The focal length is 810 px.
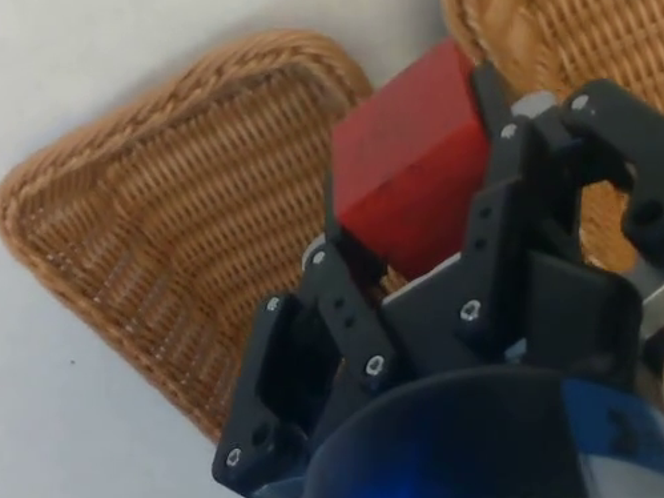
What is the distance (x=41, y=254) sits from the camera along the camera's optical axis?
1.331 ft

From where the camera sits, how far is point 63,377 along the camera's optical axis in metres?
0.55

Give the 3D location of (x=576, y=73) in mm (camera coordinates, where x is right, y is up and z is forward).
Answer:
(117, 83, 391)

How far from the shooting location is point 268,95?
0.40 metres

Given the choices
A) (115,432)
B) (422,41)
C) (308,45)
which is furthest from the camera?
(115,432)

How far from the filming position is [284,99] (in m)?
0.40

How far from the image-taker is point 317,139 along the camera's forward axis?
41.8 cm

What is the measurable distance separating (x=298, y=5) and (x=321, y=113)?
0.05 meters

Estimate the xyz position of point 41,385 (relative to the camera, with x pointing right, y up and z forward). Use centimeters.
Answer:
(-19.9, -9.4, 55.7)

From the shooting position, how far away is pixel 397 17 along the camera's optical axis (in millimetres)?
390

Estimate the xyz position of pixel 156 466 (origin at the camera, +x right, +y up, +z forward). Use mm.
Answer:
(-133, -164, 610)

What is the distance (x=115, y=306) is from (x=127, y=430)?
17.9 cm

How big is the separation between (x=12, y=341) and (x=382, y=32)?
1.039ft

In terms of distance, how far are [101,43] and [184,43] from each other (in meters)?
0.04

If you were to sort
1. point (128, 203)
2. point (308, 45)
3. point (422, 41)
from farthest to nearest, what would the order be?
point (128, 203) > point (422, 41) > point (308, 45)

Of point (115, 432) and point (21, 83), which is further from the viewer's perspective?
point (115, 432)

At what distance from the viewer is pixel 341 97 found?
1.140 feet

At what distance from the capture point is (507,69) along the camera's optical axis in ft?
1.11

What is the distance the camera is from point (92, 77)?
413 mm

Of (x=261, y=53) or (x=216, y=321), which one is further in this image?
(x=216, y=321)

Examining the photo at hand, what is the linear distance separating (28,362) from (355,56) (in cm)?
30.9

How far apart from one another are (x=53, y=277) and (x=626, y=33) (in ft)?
0.99

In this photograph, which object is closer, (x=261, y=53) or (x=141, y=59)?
(x=261, y=53)
